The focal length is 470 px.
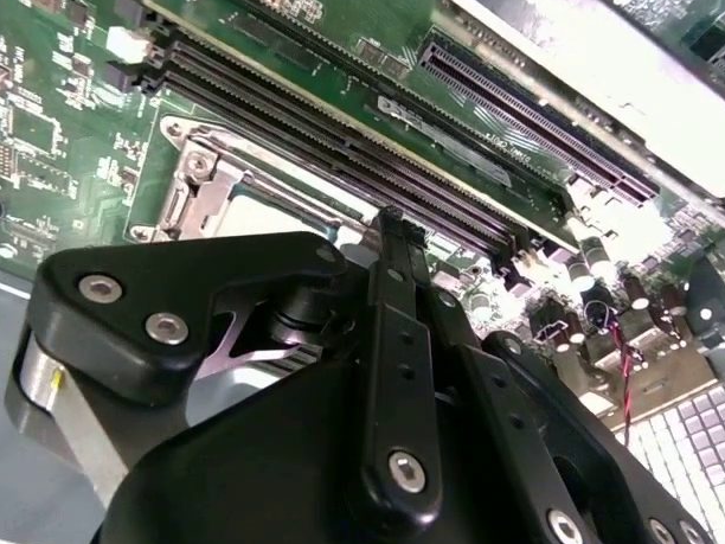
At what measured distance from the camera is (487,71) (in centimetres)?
13.1

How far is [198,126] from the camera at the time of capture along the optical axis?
0.157 metres

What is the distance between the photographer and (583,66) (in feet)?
0.232

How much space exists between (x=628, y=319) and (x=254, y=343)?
0.165 metres

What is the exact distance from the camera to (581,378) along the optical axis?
204mm

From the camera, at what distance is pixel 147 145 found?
0.166 m

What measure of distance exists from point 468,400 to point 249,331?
5.0 cm

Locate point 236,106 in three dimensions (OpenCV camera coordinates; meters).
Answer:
(-0.040, -0.053, 0.148)

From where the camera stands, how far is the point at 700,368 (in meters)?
0.178

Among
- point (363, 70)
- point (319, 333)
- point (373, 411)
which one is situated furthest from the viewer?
point (363, 70)

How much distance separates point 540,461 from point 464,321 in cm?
4.6

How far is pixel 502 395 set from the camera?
0.285ft

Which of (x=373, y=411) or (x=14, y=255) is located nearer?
(x=373, y=411)

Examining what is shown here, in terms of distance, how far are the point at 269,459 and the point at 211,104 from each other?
12.1 centimetres

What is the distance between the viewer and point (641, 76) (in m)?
0.071

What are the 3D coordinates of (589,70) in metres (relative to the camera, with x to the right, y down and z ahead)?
(0.034, -0.031, 0.071)

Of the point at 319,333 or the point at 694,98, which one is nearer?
the point at 694,98

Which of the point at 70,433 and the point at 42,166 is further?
the point at 42,166

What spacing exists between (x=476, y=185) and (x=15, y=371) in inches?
4.44

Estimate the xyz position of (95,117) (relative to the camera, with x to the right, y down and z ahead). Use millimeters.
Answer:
(-93, -53, 160)

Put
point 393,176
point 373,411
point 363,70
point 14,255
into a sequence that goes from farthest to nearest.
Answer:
point 14,255, point 393,176, point 363,70, point 373,411

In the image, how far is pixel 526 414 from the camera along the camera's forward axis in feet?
0.279
